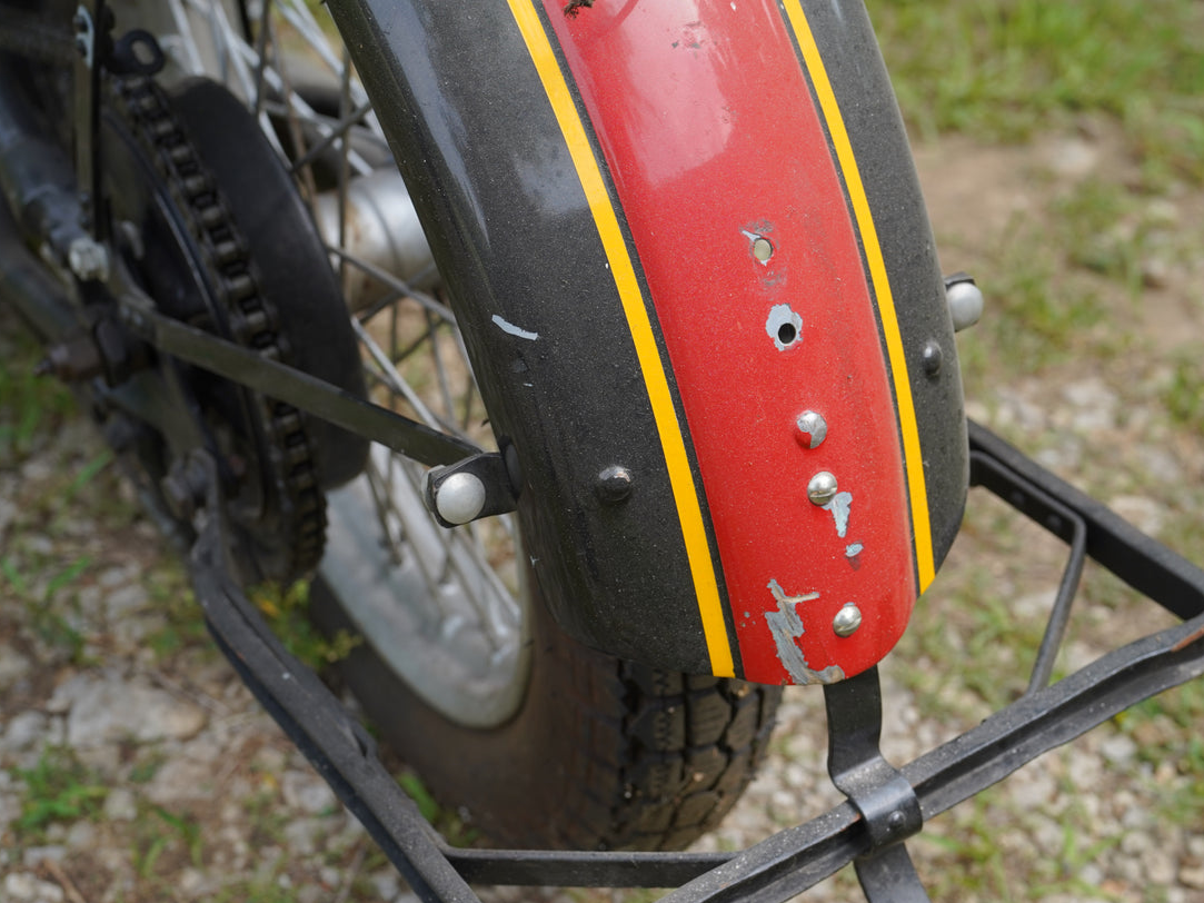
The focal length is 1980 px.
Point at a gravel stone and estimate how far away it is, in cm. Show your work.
Pixel: (122, 713)
Edge pixels: (51, 705), (206, 722)
Size in the image = √((206 − 51)² + (722 − 705)²) = 156 px
Real size ≈ 8.1 cm
Depth = focal length × real size / size in the image = 1980 × 8.1 / 156 = 102.8 cm
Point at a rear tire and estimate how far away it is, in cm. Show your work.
Pixel: (577, 743)
Edge pixels: (332, 673), (754, 772)
Size in the image = √((754 − 332)² + (772 − 673)²) = 433 px
Real size ≈ 17.7 cm
Depth = focal length × real size / size in the image = 1980 × 17.7 / 433 = 80.9 cm
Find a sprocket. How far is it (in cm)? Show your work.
Pixel: (236, 293)
Edge pixels: (173, 90), (304, 573)
Size in the image = √((304 − 173)² + (573 − 90)²) = 500 px
Real size ≈ 21.7 cm
Depth = focal length × real size / size in the image = 1980 × 21.7 / 500 = 85.9 cm
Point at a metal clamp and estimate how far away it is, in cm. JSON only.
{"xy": [885, 826], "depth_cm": 68.0}
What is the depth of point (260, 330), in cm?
84.4
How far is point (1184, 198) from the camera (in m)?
1.395
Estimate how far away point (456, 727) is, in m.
0.932
